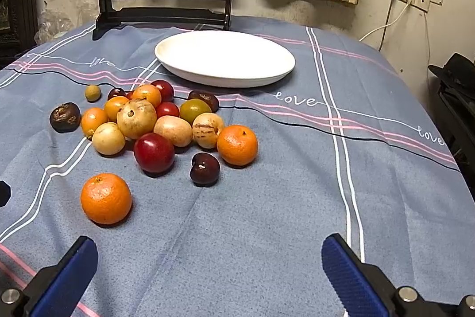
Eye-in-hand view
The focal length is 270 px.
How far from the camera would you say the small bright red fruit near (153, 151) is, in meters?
Its depth is about 0.263 m.
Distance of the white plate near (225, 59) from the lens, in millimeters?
Maybe 508 mm.
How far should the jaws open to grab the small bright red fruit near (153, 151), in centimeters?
Close to 3.9 cm.
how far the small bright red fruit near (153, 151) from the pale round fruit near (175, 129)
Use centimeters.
They're about 4.2 cm apart.
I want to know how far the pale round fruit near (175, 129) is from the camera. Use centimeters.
That's 29.1 cm.
